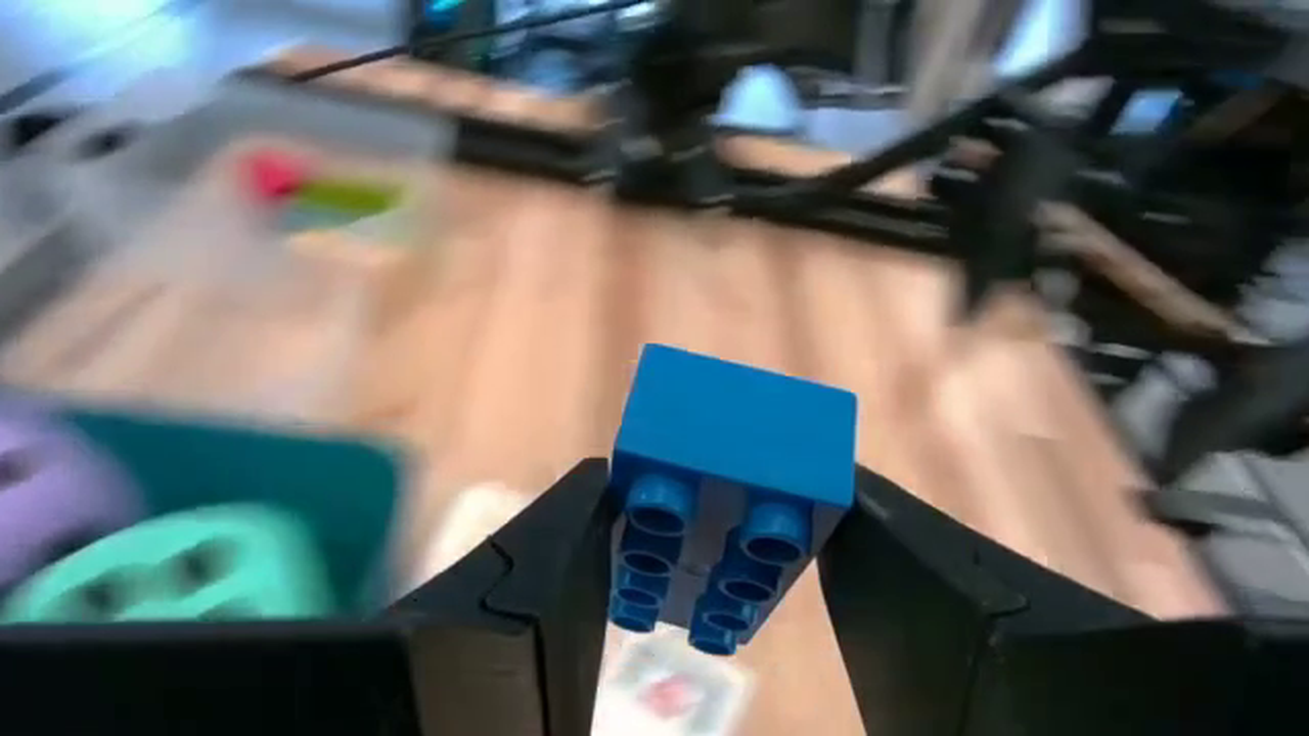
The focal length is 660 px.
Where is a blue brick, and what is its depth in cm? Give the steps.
Position in the image: (731, 497)
Endpoints: (609, 480), (830, 535)
Size in pixels = √((830 - 609)² + (535 - 480)²) = 228 px
Actual size ≈ 3.1 cm
Distance from the camera = focal length · actual size / size in pixels = 660 · 3.1 / 228 = 9.0 cm
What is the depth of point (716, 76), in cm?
52.5
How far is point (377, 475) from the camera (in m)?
0.288
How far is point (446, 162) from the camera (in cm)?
58.3
